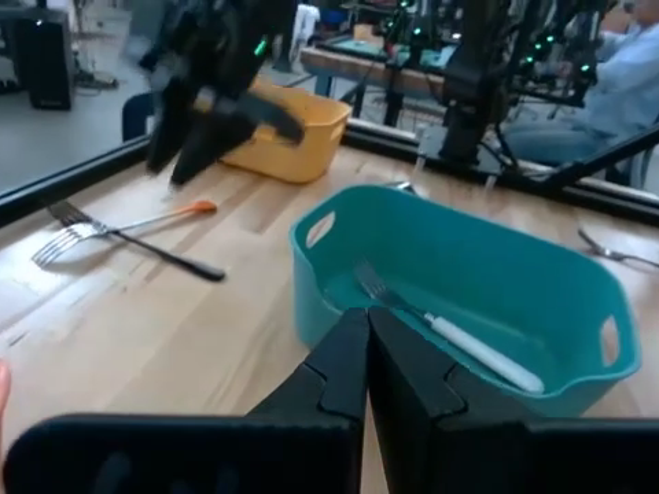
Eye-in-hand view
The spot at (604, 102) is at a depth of 171.7 cm.
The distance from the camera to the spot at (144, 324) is 29.8 cm.
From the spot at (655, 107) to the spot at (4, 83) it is 408.8 cm.
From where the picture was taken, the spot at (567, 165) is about 65.2 cm away.
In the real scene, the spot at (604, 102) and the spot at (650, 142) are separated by 135.2 cm, point to point.
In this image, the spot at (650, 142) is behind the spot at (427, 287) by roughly 22.1 cm.
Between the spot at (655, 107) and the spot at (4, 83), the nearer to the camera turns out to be the spot at (655, 107).
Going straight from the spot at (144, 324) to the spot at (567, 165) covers 61.7 cm.
